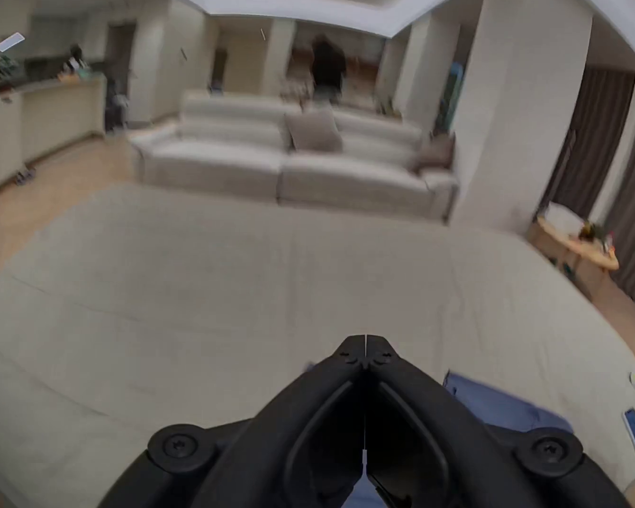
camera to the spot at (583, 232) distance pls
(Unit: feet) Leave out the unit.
4.4
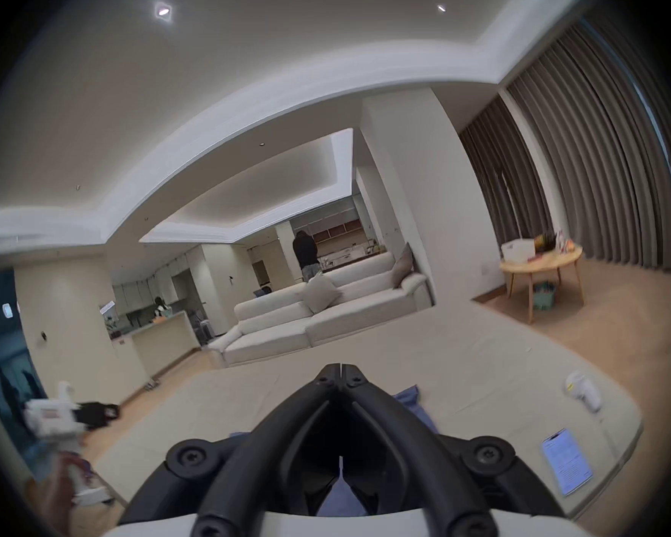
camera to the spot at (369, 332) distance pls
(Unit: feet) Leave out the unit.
3.8
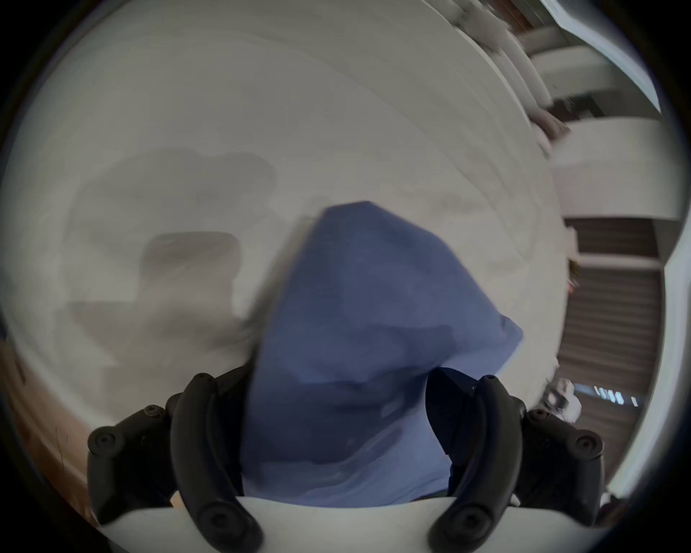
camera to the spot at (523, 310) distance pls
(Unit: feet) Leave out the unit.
0.9
